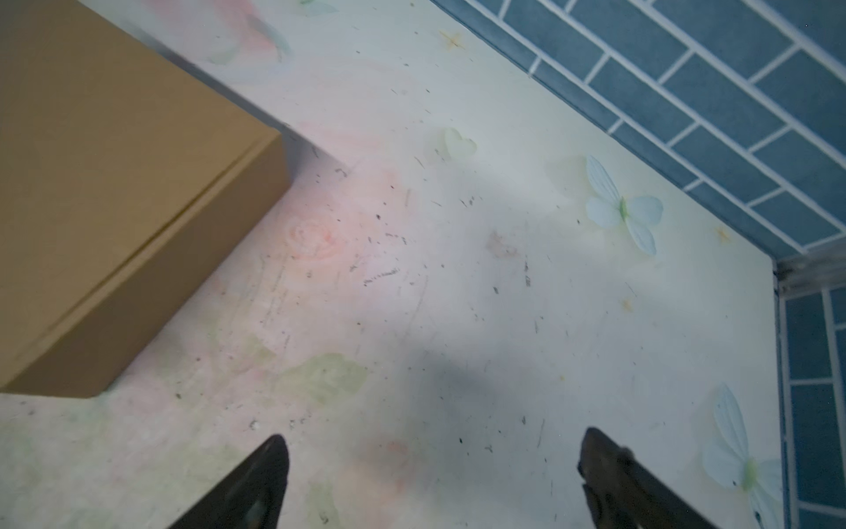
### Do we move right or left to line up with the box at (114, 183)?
left

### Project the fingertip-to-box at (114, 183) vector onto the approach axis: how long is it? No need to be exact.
about 8 centimeters

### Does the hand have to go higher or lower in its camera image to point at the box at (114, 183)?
up

